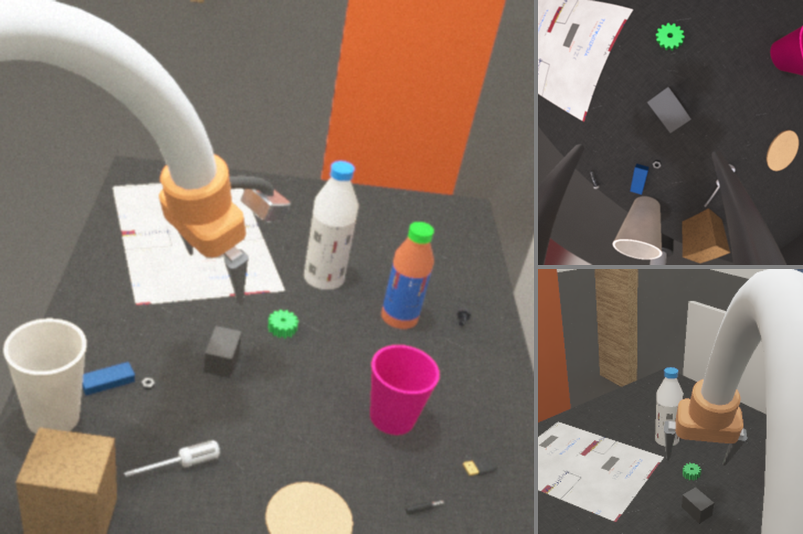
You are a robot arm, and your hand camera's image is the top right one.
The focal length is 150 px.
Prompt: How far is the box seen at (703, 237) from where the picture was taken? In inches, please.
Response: 9.0 in

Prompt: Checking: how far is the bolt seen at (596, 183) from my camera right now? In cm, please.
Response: 26.6 cm

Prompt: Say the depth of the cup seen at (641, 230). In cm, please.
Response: 19.0 cm

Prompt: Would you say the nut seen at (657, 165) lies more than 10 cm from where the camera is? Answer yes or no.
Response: yes

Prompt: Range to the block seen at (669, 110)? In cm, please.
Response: 18.5 cm

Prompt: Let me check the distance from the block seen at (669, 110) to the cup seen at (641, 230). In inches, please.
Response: 7.5 in

